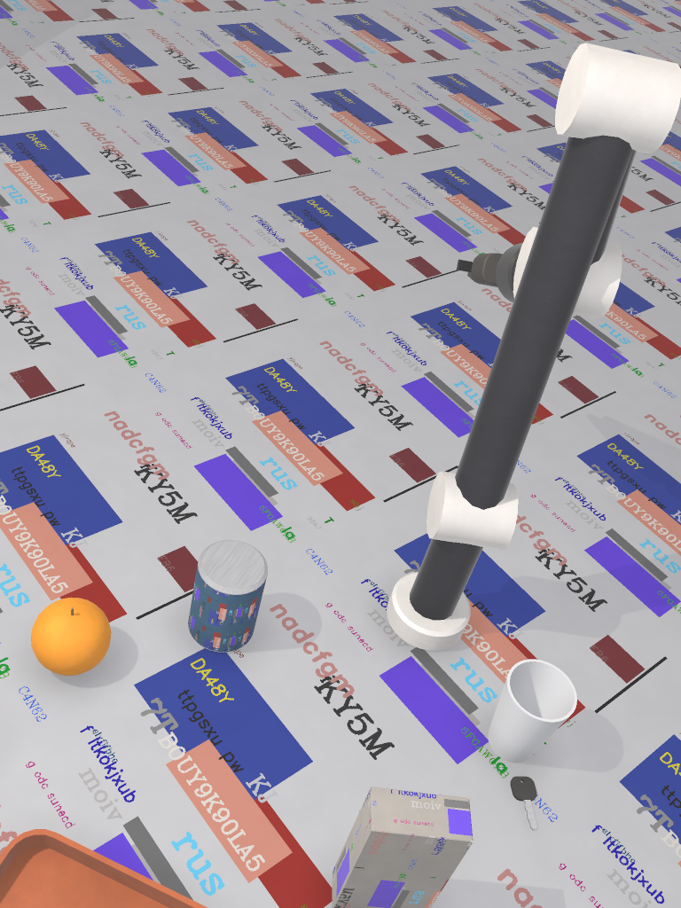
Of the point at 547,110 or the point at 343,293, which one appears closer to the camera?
the point at 343,293

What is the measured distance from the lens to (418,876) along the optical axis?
84.3 centimetres

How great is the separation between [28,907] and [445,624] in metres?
0.519

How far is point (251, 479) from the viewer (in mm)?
1282

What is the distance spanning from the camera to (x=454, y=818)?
81.0cm

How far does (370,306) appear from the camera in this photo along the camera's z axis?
5.365 ft

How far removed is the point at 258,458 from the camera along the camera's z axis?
131.3cm

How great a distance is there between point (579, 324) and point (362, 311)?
40.3 cm

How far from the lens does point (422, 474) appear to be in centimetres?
135.7

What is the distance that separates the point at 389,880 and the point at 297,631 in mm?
330

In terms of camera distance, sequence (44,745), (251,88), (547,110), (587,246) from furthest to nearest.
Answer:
(547,110), (251,88), (44,745), (587,246)

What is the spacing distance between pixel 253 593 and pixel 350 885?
0.300 m

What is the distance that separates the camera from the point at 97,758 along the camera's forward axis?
95.8 centimetres

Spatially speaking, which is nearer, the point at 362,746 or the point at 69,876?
the point at 69,876

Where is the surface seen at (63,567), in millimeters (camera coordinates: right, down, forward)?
(-316, 129, 1117)

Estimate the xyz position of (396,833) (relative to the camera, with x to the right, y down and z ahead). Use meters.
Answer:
(0.046, 0.307, 0.791)

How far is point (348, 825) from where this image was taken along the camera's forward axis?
961 mm

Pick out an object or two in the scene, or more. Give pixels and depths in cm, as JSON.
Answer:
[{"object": "box", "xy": [402, 849], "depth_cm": 81.0}, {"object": "key", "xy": [525, 795], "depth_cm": 102.2}]
